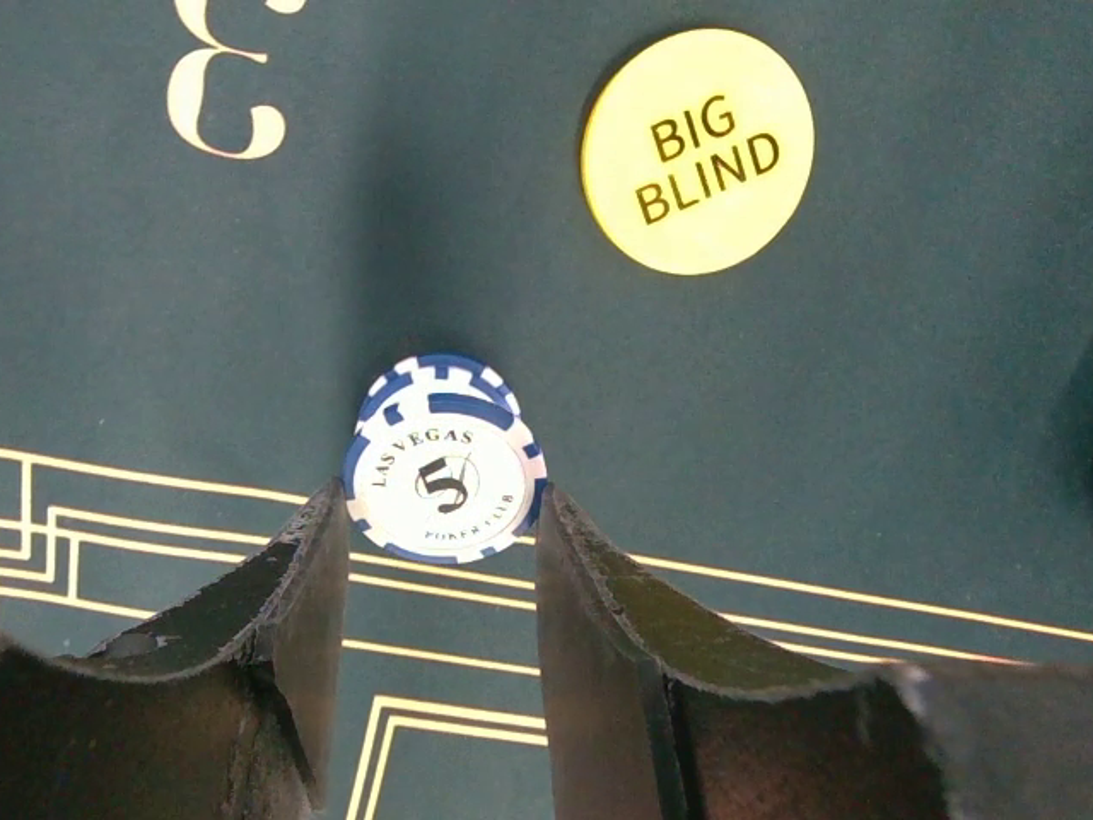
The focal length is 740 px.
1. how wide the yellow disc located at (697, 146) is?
Looks like 5.0 centimetres.
